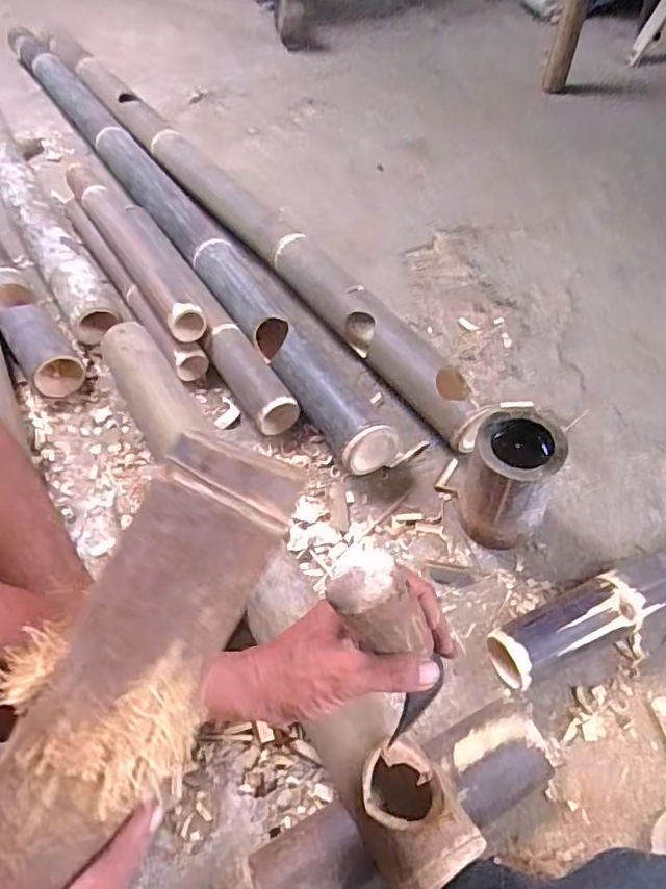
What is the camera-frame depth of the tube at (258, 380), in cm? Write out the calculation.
Opposite edges: (210, 332), (289, 429)
Actual size across the view: about 17.7 cm
Apparent size = sqrt((289 - 210)^2 + (429 - 332)^2) = 125 px
Focal length: about 590 px
Depth = focal length * actual size / apparent size = 590 * 17.7 / 125 = 83.5 cm
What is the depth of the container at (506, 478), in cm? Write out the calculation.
Opposite edges: (534, 407), (479, 545)
Actual size across the view: about 17.2 cm
Apparent size = sqrt((534 - 479)^2 + (545 - 407)^2) = 149 px
Depth = focal length * actual size / apparent size = 590 * 17.2 / 149 = 68.1 cm
